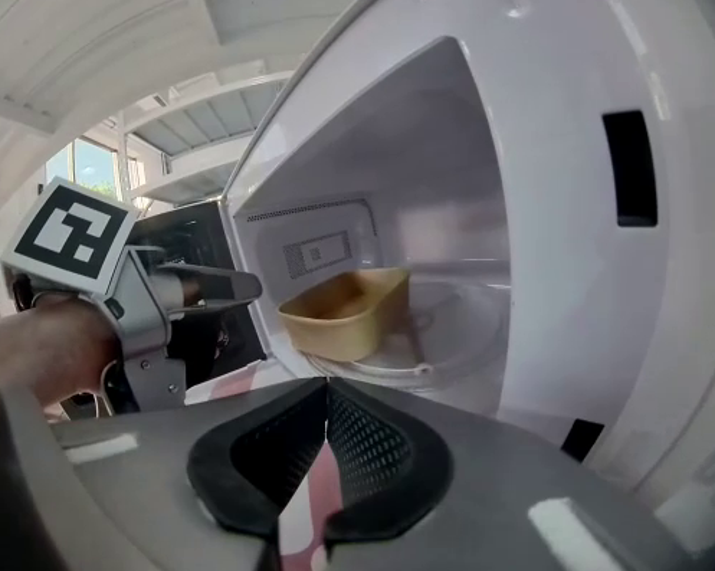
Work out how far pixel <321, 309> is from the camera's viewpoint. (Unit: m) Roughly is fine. 0.28m
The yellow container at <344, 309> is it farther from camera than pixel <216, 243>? yes
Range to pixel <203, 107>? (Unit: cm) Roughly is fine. 84cm
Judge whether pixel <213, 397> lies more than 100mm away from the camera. yes
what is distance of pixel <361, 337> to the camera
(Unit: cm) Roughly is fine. 19cm
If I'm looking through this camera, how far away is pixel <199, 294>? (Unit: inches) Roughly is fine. 5in
